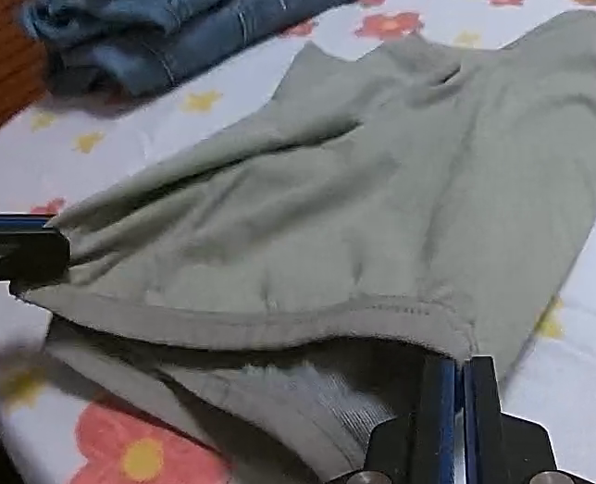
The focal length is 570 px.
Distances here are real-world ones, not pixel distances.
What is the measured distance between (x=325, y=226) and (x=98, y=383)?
112 millimetres

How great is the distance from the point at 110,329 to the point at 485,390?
5.73 inches

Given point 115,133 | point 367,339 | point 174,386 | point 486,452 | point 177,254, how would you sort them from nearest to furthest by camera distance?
point 486,452, point 367,339, point 174,386, point 177,254, point 115,133

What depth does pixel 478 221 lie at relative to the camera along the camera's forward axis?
0.217 metres

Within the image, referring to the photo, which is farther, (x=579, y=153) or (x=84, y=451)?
(x=579, y=153)

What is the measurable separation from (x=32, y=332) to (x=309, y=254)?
0.139 m

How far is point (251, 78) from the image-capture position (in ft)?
1.303

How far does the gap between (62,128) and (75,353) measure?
241 millimetres

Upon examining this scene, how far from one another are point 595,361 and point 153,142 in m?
0.282

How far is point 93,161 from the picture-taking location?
0.358 m

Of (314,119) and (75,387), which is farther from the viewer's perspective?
(314,119)

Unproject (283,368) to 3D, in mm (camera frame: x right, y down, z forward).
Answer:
(-5, 40, 183)

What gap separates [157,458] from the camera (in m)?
0.196

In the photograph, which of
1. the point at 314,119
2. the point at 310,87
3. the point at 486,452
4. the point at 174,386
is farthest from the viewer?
the point at 310,87

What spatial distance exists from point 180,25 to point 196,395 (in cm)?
26.1

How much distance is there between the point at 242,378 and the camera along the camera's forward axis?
0.609 ft

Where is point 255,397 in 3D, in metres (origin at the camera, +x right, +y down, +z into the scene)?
(-0.014, 0.048, 0.178)

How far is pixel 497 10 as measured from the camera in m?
0.418

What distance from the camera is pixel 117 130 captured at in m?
0.383

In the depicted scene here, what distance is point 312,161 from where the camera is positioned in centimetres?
26.3

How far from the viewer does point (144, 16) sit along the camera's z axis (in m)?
0.359

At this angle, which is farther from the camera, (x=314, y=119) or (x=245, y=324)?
(x=314, y=119)

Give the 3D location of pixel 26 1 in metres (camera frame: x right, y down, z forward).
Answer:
(-0.434, -0.347, 0.766)
